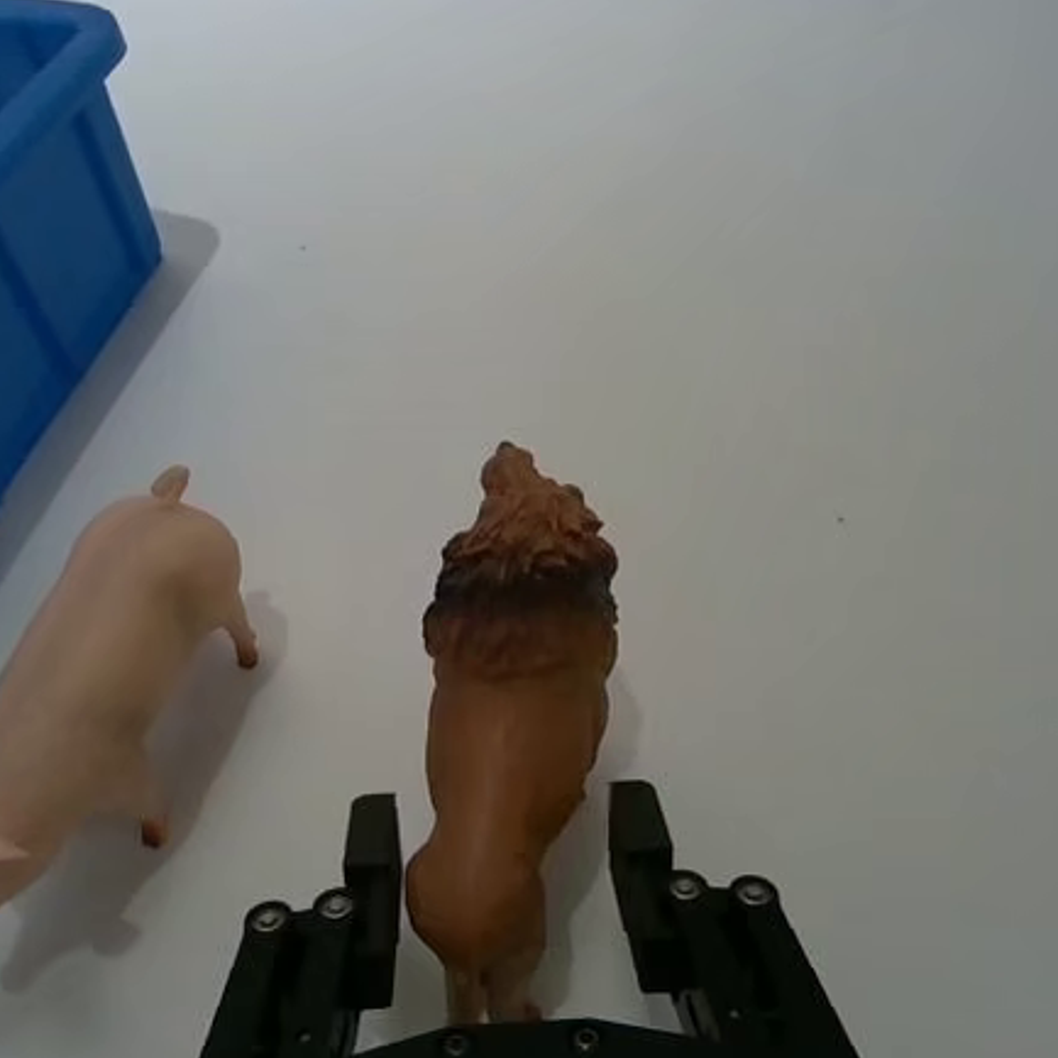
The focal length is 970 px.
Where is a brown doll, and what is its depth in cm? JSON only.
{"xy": [521, 614], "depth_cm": 16.4}
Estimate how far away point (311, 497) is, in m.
0.25
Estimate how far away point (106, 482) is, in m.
0.26
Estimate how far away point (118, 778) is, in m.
0.18
